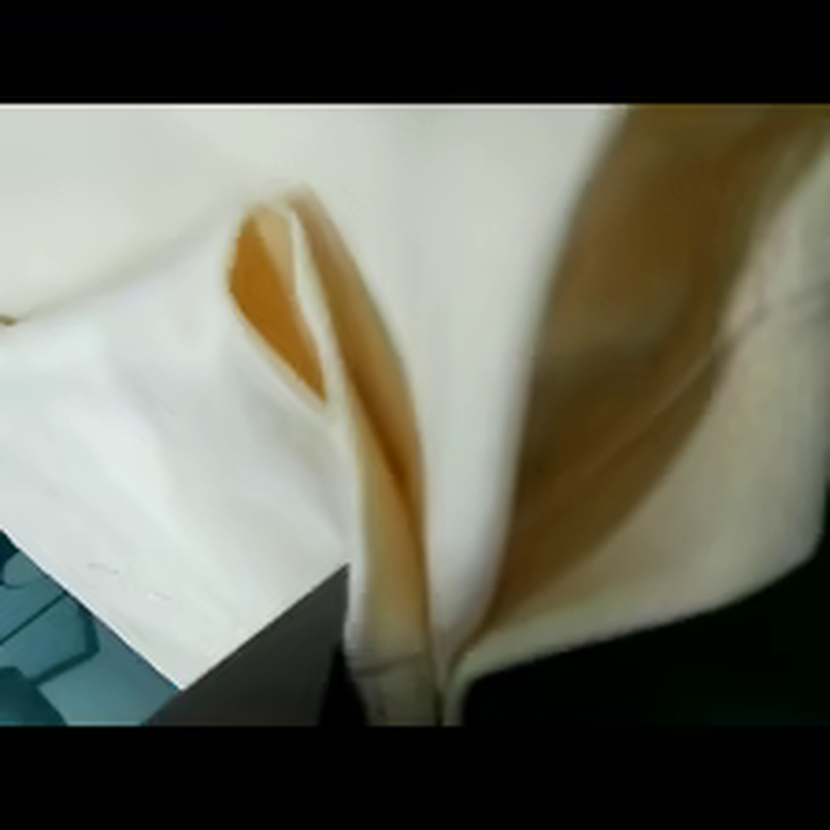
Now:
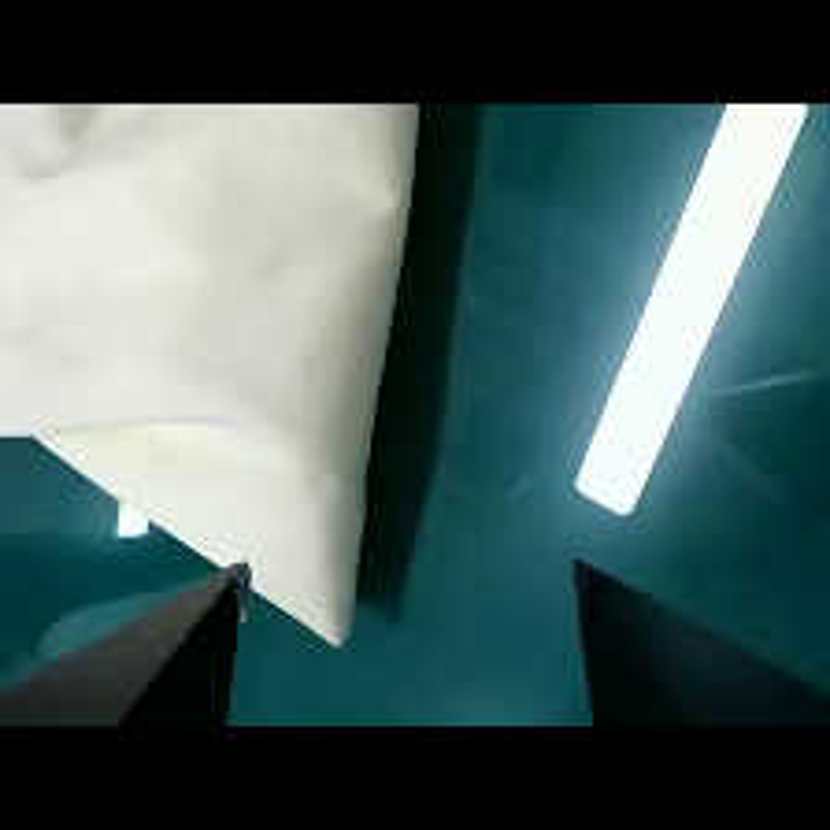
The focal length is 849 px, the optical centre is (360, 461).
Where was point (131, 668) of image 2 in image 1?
on the gripper
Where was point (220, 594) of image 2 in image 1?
on the gripper
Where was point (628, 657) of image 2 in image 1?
on the gripper
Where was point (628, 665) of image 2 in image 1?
on the gripper
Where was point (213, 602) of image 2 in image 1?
on the gripper
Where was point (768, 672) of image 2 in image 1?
on the gripper
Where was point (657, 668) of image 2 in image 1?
on the gripper
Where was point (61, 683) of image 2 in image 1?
on the gripper
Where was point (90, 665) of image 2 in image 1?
on the gripper
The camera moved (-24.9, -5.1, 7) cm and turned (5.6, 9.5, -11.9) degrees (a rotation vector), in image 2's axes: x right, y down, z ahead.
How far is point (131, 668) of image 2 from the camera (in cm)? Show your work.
Same point in image 1: it moves with the camera, so can't triangulate
Depth by eye ≈ 12.1 cm
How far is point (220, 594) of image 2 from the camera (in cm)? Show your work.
Same point in image 1: it moves with the camera, so can't triangulate
Depth by eye ≈ 15.1 cm
